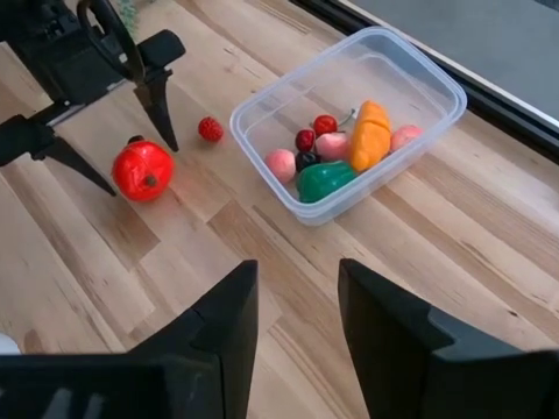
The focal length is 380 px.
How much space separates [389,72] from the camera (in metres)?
0.365

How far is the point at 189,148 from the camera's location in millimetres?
420

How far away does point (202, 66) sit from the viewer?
46.4 centimetres

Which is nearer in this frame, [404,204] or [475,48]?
[404,204]

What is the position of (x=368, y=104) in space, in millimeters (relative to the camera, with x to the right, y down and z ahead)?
(86, -102, 370)

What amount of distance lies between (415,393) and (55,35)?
34.0cm

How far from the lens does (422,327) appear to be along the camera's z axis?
6.6cm

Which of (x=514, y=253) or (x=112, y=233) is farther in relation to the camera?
(x=112, y=233)

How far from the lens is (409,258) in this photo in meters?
0.348

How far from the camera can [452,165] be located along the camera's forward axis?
37.8 centimetres

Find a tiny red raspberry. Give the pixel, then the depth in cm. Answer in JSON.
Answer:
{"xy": [210, 129], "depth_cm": 40.5}

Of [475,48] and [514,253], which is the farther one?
[475,48]

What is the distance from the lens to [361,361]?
0.087 metres

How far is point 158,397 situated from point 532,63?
1.915 meters

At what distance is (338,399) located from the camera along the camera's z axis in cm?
30.9

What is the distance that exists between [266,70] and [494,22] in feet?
5.371

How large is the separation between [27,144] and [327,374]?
0.310 metres

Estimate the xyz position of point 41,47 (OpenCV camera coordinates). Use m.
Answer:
(-0.183, -0.125, 0.282)
